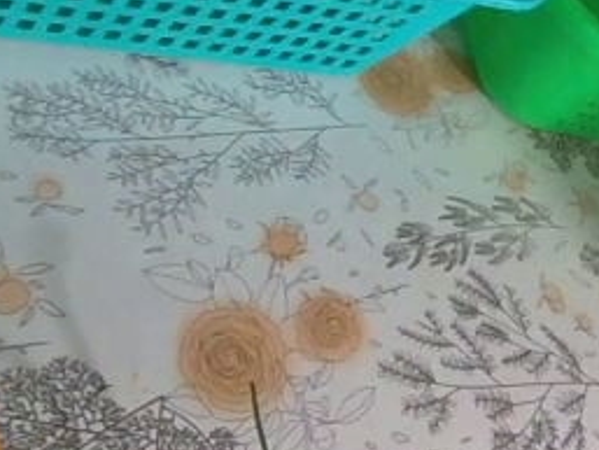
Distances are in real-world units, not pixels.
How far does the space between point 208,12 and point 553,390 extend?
0.699 ft

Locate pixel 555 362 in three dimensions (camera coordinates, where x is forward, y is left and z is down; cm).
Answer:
(39.8, -11.2, 6.0)

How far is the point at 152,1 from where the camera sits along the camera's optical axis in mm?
332

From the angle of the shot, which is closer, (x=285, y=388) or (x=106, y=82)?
(x=285, y=388)

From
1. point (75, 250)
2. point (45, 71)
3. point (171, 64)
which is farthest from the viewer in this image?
point (171, 64)

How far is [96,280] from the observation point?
32.9 cm

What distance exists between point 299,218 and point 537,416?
5.04 inches

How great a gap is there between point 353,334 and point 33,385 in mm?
117

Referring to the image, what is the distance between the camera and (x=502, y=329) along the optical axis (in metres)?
0.394

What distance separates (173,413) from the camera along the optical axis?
318 millimetres

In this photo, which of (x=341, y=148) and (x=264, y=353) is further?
(x=341, y=148)

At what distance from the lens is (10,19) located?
0.337 metres

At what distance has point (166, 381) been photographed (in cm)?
32.2

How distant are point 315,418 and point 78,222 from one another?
0.109m

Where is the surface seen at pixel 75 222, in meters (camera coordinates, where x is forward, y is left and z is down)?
(0.336, 0.078, -0.002)

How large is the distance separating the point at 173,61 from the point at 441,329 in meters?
0.159

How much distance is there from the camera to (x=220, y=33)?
1.191 ft

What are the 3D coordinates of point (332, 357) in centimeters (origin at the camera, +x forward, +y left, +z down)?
(35.3, -1.3, 4.9)

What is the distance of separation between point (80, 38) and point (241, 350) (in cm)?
13.3

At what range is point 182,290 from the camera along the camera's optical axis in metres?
0.341

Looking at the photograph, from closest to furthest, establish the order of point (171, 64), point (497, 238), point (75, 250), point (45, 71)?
1. point (75, 250)
2. point (45, 71)
3. point (171, 64)
4. point (497, 238)

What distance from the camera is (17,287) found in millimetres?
317
